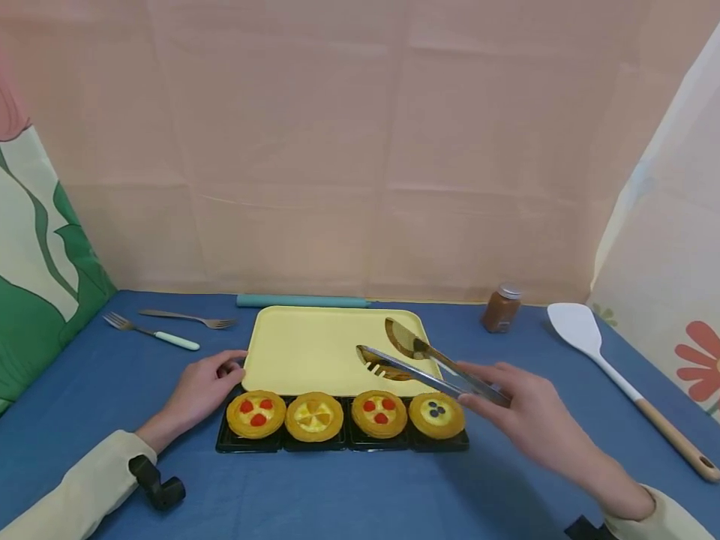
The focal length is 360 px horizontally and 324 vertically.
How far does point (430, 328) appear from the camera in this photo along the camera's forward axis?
73.8cm

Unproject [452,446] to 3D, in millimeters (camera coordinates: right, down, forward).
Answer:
(122, 260, 479)

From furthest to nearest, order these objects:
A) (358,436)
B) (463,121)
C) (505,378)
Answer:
1. (463,121)
2. (358,436)
3. (505,378)

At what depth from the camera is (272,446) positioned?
0.441 m

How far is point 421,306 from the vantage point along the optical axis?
78.2cm

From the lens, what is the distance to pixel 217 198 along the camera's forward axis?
591 mm

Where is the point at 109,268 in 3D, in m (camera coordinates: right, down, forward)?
(-0.471, -0.003, 0.648)

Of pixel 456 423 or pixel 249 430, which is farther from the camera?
pixel 456 423

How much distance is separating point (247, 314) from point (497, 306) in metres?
0.474

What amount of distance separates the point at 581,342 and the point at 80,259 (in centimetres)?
91.4

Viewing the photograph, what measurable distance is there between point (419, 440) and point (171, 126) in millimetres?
603

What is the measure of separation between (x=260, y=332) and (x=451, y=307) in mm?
411

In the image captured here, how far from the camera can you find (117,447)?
0.358m

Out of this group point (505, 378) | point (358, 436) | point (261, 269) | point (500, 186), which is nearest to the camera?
point (505, 378)

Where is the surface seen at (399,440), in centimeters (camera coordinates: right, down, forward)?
(5.1, 24.7, 46.8)

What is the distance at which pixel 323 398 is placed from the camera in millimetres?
476

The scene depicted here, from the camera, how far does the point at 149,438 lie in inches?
15.32

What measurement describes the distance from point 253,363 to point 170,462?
0.566 feet

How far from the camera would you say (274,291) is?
0.754m

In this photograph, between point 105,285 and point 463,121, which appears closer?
point 463,121

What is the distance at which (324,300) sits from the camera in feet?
2.370

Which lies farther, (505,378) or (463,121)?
(463,121)

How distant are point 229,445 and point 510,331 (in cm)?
54.9
